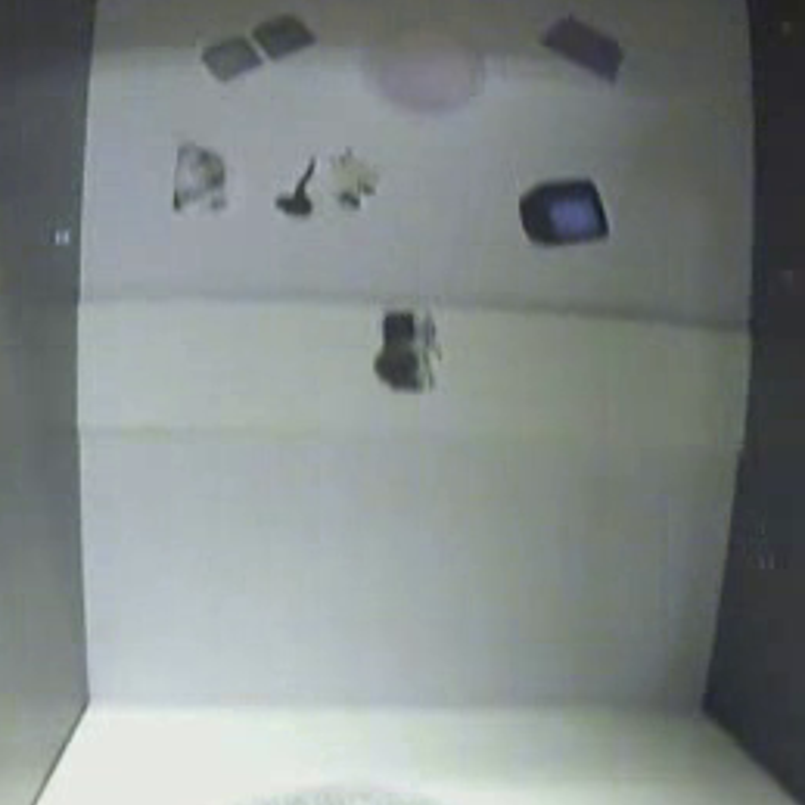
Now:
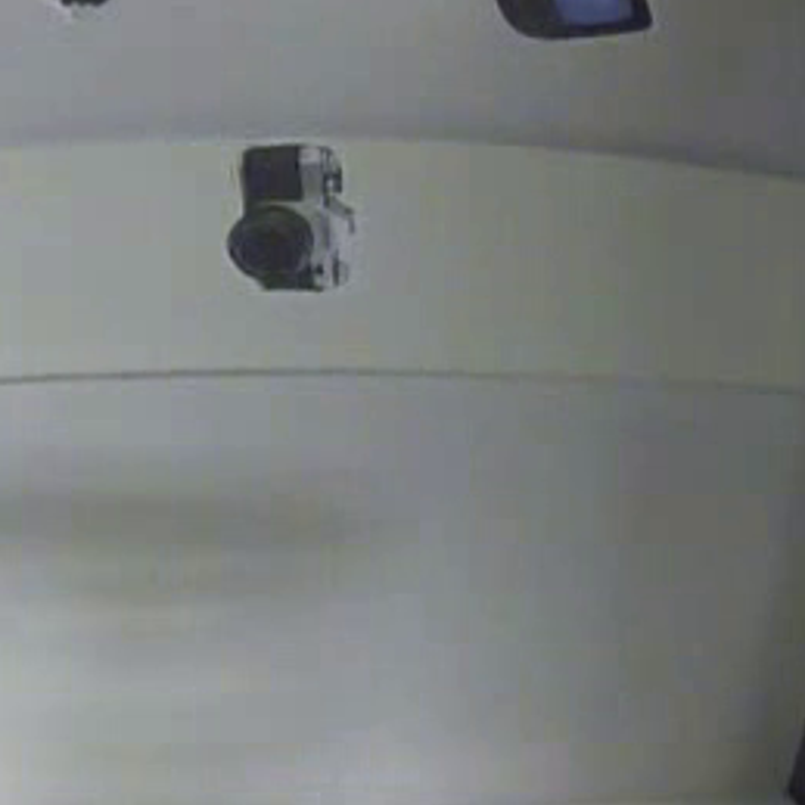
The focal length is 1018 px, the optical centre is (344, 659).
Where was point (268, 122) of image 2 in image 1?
[396, 294]
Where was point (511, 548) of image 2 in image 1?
[522, 541]
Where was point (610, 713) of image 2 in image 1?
[582, 645]
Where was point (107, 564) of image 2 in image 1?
[291, 541]
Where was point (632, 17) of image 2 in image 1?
[598, 229]
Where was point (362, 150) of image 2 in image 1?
[447, 314]
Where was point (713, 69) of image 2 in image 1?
[645, 257]
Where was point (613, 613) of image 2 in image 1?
[583, 582]
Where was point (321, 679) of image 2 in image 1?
[410, 615]
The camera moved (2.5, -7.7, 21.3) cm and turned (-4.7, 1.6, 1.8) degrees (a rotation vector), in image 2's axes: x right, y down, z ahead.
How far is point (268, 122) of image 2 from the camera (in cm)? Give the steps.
Match in image 1: (396, 294)
Lens distortion: too large to triangulate
Depth ≈ 23.3 cm
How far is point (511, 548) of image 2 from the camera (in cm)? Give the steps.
Match in image 1: (522, 541)
Lens distortion: too large to triangulate
Depth ≈ 29.6 cm
